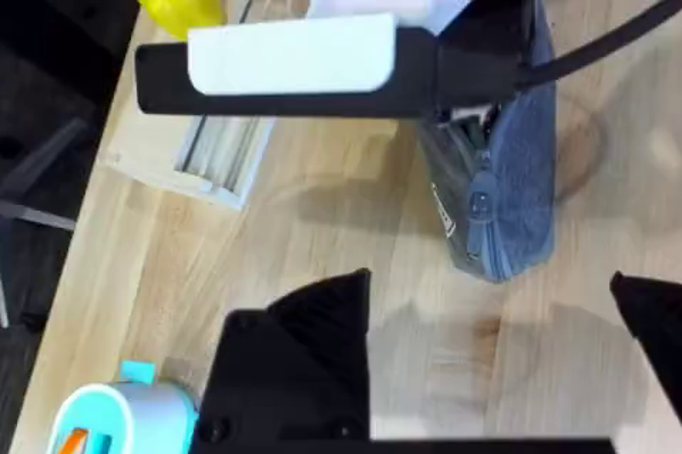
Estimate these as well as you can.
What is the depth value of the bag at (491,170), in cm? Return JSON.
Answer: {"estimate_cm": 32}
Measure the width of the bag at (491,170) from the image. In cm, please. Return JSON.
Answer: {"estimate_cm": 9}
